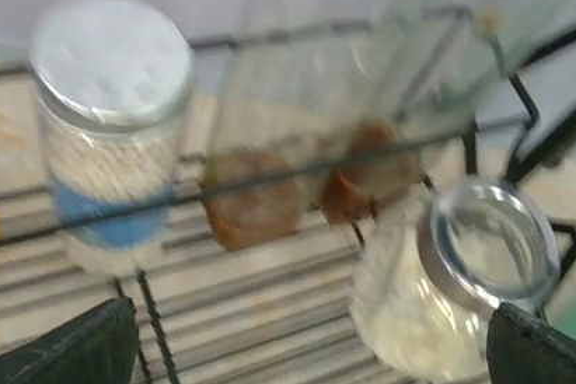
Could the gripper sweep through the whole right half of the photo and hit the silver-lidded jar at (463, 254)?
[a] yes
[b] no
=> [a]
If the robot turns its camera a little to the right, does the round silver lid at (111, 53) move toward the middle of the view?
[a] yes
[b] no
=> [b]
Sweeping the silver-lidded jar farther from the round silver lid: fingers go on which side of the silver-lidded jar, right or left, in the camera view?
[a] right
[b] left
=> [b]
